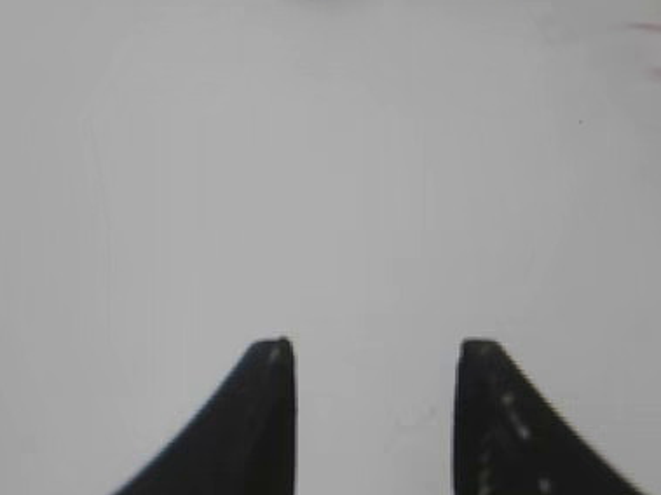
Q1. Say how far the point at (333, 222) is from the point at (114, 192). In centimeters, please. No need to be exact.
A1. 10 centimeters

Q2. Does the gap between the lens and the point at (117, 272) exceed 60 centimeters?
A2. no

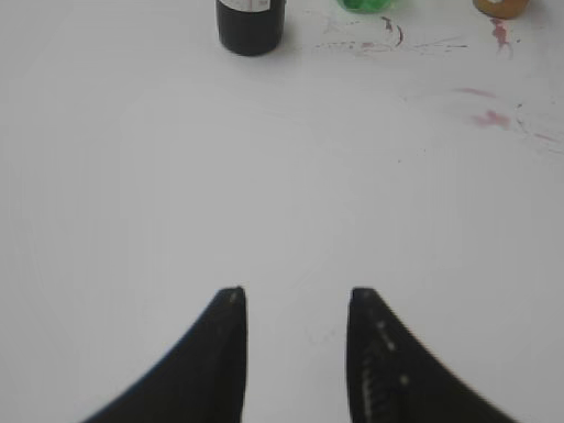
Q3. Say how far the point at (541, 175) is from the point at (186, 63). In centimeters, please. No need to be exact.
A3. 32 centimeters

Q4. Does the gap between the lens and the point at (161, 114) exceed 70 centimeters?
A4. no

